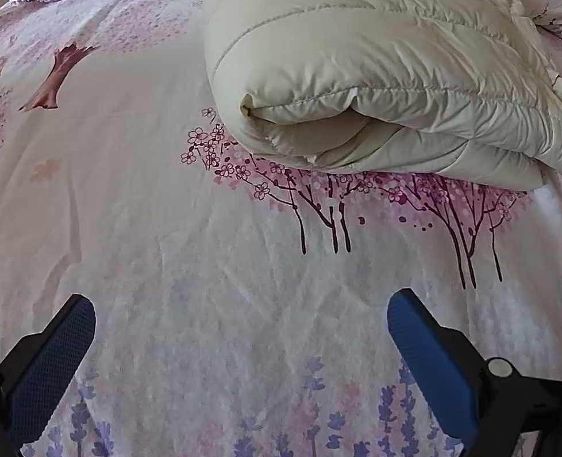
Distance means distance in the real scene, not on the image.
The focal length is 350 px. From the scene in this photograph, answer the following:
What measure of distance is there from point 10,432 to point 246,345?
10.5cm

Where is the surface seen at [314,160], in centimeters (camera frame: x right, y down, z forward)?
(1.7, -3.3, 17.2)

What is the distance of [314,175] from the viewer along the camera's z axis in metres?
0.198

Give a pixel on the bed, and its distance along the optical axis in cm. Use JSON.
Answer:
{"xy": [127, 223], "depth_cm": 17.1}

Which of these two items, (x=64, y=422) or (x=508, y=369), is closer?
(x=508, y=369)

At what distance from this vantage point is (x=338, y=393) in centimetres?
13.9

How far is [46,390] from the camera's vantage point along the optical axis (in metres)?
0.071

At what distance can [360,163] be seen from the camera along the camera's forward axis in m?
0.180

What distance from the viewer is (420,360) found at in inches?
3.69

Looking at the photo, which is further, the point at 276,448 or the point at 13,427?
the point at 276,448

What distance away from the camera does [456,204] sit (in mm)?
198

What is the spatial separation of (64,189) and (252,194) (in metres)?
0.111

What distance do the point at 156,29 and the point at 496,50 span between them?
28.2 cm

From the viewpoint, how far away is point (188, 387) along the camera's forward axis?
0.440 feet

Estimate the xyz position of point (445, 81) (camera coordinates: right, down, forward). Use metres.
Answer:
(0.071, -0.060, 0.129)

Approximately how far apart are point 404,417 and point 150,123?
0.717ft

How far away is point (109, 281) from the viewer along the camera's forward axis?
0.505ft

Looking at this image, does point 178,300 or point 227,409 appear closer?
point 227,409
